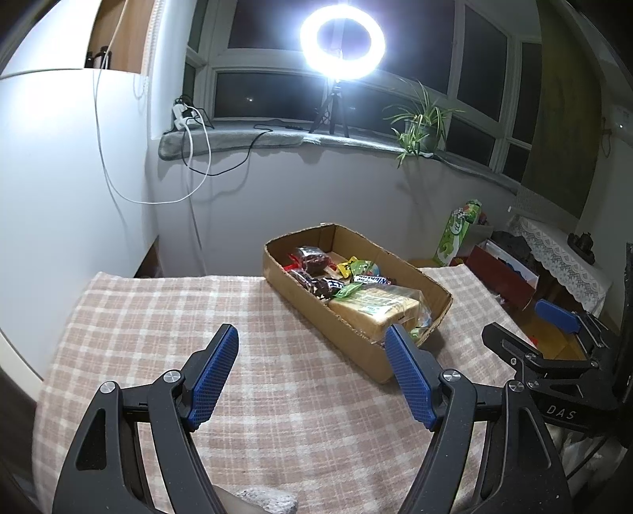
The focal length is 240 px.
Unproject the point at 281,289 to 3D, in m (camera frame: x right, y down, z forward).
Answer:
(-0.043, 0.038, 0.346)

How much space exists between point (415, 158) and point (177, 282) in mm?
775

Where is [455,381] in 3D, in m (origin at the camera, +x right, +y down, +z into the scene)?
(0.051, 0.042, 0.068)

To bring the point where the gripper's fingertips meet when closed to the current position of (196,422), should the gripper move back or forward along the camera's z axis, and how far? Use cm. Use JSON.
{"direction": "back", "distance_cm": 7.1}

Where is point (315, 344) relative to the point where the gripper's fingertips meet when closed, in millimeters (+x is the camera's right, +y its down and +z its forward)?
(4, 69, 166)

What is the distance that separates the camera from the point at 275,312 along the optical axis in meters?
0.333

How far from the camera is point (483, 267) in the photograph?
0.737 metres

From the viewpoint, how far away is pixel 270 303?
34.8cm

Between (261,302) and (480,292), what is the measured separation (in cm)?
44.0

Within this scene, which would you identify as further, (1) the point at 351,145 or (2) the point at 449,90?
(2) the point at 449,90

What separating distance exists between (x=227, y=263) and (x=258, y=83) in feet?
3.447

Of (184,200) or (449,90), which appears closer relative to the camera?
(184,200)

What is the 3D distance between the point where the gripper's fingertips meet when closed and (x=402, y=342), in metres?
0.052

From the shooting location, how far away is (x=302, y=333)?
31.0 cm

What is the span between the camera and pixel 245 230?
0.752 metres

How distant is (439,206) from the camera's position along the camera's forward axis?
845 mm

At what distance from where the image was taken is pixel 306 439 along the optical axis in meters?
0.193

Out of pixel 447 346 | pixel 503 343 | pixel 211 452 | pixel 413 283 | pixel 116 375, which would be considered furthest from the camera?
pixel 413 283

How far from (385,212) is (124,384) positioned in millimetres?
845

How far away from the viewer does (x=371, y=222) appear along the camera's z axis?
2.715 feet

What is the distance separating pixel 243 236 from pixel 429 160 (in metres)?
0.685

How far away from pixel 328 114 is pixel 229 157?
1.180 feet

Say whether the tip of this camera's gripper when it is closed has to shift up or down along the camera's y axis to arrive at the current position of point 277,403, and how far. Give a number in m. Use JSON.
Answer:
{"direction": "down", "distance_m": 0.113}

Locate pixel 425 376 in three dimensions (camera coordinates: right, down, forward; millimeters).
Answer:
(41, 41, 74)

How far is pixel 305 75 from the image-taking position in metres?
1.092

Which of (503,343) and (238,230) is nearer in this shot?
(503,343)

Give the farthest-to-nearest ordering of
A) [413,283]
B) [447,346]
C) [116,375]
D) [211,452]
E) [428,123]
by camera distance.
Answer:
[428,123]
[413,283]
[447,346]
[116,375]
[211,452]
